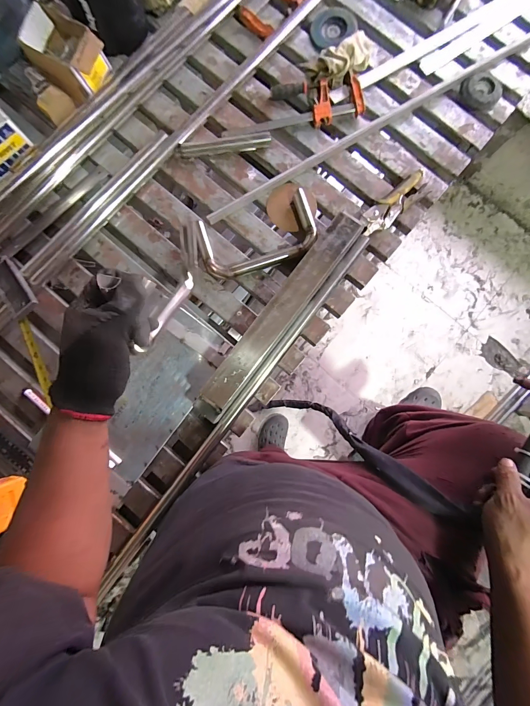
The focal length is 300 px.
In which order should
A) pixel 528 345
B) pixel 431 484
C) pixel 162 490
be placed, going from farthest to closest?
pixel 528 345 > pixel 162 490 > pixel 431 484

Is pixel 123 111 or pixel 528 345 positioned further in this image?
pixel 528 345

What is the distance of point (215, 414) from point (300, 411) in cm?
96.5

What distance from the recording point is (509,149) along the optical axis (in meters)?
1.302

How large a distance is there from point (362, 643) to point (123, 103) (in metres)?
0.897

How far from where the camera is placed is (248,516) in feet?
1.154

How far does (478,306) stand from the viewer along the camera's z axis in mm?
1490

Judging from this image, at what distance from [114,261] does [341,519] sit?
0.591 m

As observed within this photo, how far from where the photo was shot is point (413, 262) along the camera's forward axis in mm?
1516

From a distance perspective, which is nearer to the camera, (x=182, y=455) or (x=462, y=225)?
(x=182, y=455)

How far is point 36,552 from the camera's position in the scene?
298 millimetres

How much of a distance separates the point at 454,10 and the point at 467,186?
1.081 m

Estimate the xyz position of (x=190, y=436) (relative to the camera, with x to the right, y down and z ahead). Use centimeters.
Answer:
(-14.3, 15.9, 57.6)

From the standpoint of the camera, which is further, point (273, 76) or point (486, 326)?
point (486, 326)

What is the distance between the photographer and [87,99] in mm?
588

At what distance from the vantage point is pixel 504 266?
4.808 feet

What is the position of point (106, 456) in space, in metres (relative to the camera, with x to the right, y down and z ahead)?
(-0.184, 0.120, 0.348)

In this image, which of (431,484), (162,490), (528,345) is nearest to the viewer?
(431,484)

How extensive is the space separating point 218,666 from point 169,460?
39.3 centimetres

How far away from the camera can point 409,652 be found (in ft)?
0.855

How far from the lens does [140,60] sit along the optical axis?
60.3 cm

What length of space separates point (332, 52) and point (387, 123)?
0.551 feet

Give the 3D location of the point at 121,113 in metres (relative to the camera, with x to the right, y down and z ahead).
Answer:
(-0.288, -0.481, 0.602)
